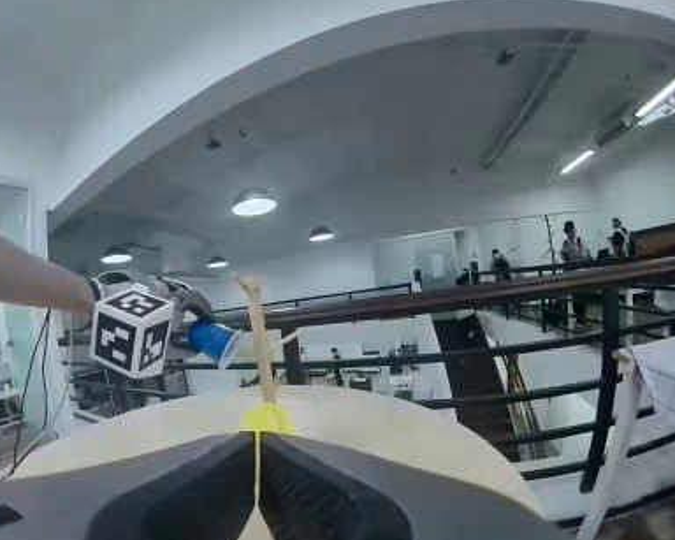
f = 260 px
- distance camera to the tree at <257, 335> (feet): 1.3
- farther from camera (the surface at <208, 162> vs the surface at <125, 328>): surface at <208, 162>
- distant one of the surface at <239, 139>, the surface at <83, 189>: surface at <239, 139>
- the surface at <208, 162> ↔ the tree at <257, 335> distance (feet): 12.6
